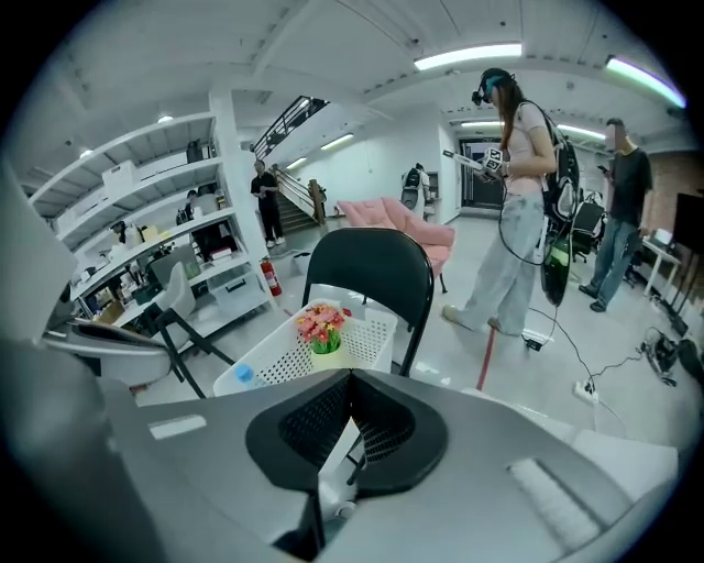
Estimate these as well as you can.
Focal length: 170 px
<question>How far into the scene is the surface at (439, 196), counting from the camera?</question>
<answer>3141 millimetres</answer>
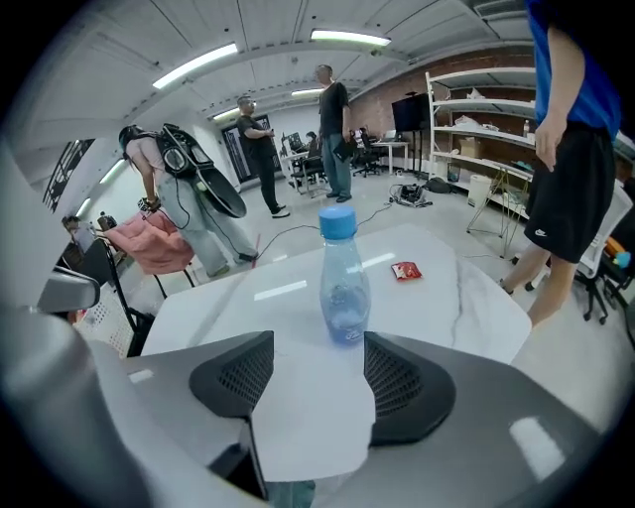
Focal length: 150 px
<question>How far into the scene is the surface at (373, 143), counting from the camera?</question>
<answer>3202 millimetres</answer>
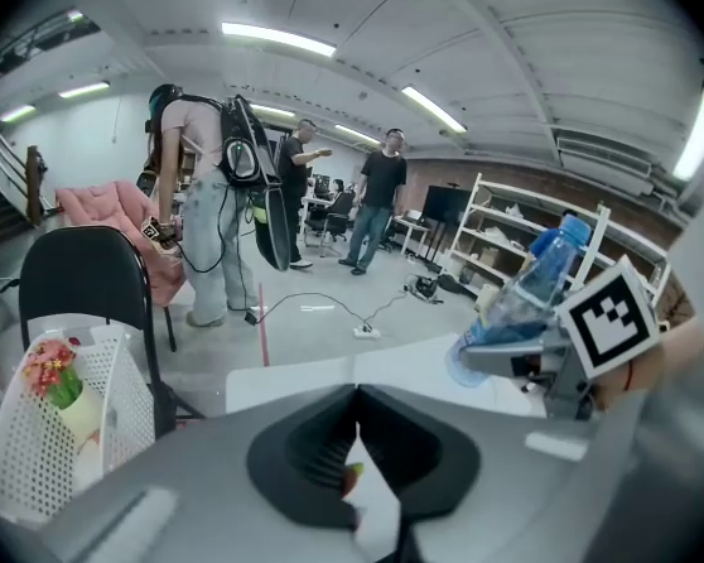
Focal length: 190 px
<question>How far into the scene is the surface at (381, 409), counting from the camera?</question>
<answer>77 millimetres</answer>
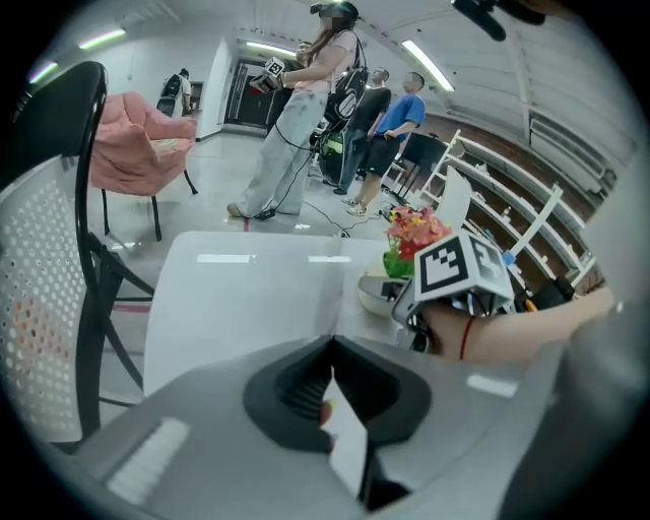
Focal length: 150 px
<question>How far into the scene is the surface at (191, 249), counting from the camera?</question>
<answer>218 millimetres</answer>
